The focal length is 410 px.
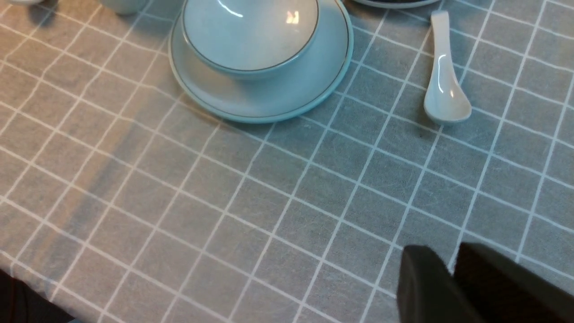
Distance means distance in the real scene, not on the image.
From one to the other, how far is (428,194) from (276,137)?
0.490ft

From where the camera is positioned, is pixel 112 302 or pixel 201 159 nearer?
pixel 112 302

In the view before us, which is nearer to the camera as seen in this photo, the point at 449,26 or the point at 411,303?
the point at 411,303

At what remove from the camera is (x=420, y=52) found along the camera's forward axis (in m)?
0.415

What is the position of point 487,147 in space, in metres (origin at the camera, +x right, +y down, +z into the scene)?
(0.178, -0.020, 0.377)

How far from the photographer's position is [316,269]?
345 mm

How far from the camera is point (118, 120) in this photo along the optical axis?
1.314 ft

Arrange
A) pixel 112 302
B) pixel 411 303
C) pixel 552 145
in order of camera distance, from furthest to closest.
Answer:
pixel 552 145 > pixel 112 302 > pixel 411 303

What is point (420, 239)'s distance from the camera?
13.79 inches

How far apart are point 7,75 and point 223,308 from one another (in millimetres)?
332

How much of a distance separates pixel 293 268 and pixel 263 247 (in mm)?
31

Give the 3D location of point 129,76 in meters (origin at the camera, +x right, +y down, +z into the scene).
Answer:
(-0.169, -0.094, 0.417)

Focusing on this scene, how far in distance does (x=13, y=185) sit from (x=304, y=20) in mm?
312

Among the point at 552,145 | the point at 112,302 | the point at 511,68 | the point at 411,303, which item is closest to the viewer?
the point at 411,303

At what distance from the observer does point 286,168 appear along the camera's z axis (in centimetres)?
37.7

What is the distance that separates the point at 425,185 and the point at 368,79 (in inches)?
4.75

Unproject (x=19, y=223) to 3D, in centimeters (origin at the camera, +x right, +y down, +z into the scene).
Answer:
(-24.9, 4.9, 36.9)

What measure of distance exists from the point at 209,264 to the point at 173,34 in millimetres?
234

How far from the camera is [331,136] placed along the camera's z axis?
15.21 inches

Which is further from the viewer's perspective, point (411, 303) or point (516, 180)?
point (516, 180)

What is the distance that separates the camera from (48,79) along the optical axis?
0.420 metres

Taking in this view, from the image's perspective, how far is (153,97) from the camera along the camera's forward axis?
0.408 metres

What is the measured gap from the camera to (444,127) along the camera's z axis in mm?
387
